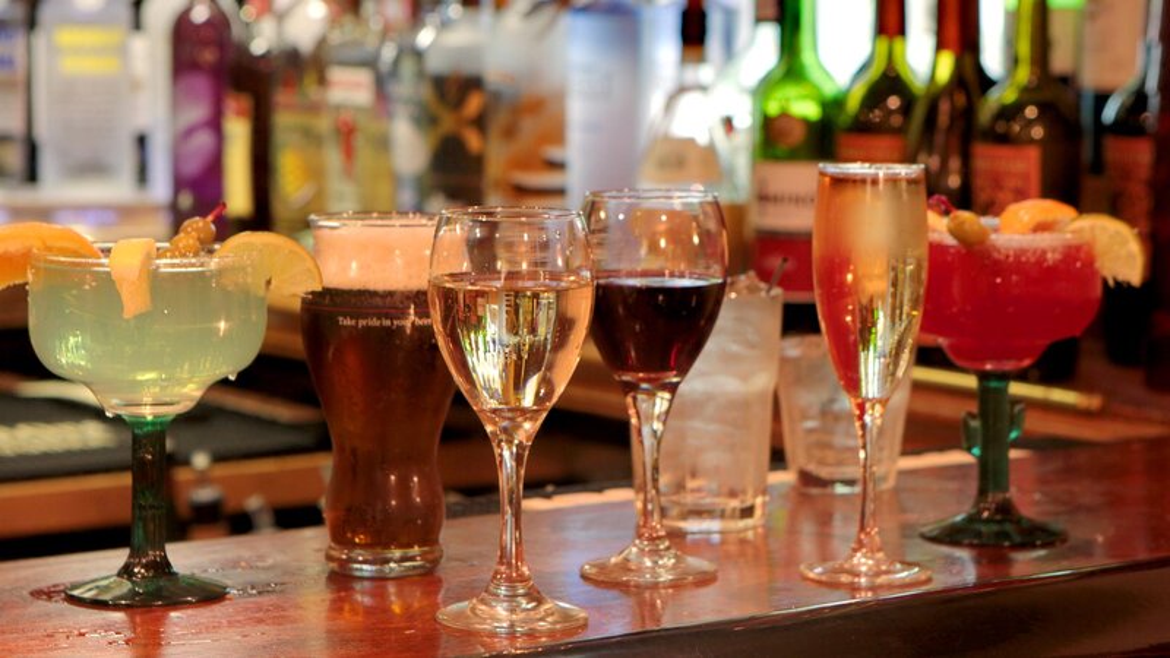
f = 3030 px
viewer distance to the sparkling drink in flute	1.5 m
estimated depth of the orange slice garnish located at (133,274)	1.3 m
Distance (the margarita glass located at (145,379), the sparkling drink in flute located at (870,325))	0.3 m
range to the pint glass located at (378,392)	1.4 m
